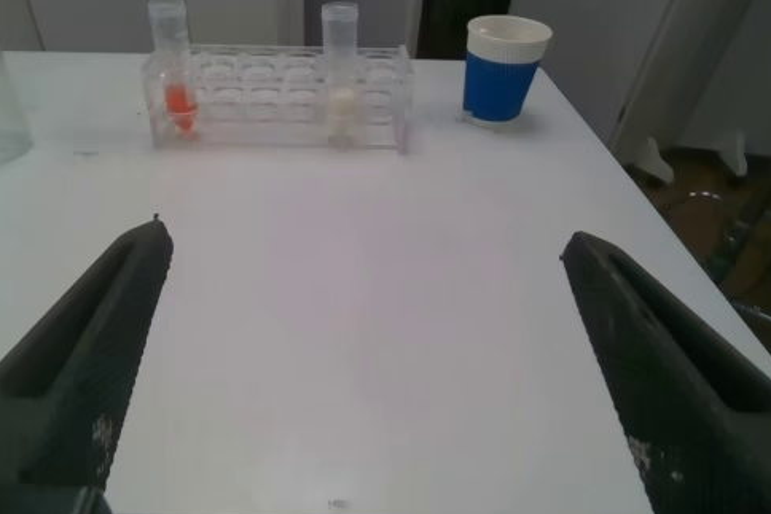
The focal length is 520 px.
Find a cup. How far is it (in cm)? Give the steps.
Location: (507, 38)
Edge pixels: (503, 121), (511, 16)
Size in the image = sqrt((511 - 503)**2 + (121 - 16)**2) = 105 px
Physical size ~ 10.0 cm
Depth = focal length * physical size / size in the image = 520 * 10.0 / 105 = 49.5 cm
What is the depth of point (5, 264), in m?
0.36
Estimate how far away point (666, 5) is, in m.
1.34
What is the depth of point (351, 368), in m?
0.30
